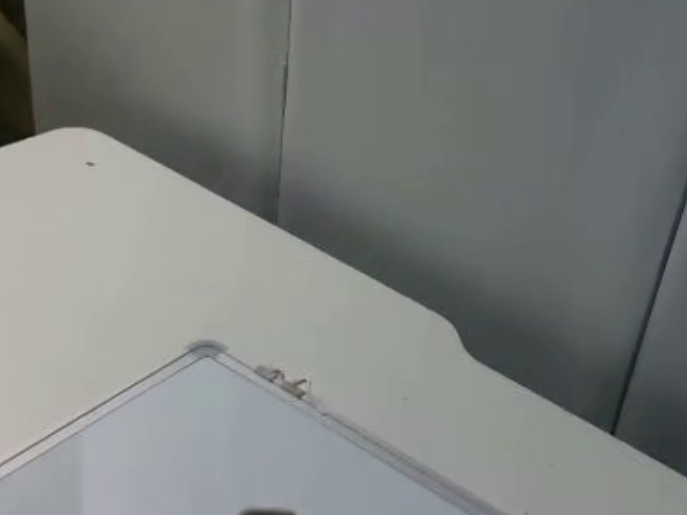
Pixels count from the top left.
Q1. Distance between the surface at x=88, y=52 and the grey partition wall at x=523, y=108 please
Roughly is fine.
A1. Roughly 0.55m in a straight line.

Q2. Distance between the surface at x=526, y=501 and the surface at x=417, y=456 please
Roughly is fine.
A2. Roughly 0.08m in a straight line.

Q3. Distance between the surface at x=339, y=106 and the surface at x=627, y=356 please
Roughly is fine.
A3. Roughly 0.33m in a straight line.

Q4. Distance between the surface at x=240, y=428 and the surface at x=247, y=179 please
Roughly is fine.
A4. Roughly 0.39m in a straight line.

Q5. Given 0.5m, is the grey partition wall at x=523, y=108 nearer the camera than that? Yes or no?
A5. no

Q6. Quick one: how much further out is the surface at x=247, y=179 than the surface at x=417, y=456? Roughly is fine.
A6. 0.33m farther.

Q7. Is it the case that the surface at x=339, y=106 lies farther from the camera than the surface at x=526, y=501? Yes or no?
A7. yes

